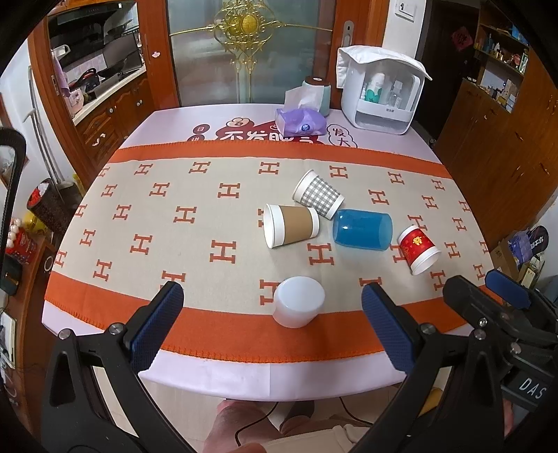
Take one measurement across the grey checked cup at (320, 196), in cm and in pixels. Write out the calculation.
Actual size: about 8.8 cm
Edge pixels: (298, 182), (338, 208)
Size in the image = sqrt((338 - 298)^2 + (208 - 182)^2) = 48 px
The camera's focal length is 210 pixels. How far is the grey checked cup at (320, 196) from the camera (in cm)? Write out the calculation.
Depth = focal length * actual size / size in the image = 210 * 8.8 / 48 = 38.5 cm
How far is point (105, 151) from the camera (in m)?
1.181
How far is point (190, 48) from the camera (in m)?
0.573
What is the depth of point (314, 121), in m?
0.576
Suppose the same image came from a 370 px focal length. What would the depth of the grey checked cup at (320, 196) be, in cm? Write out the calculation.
Depth = focal length * actual size / size in the image = 370 * 8.8 / 48 = 67.8 cm
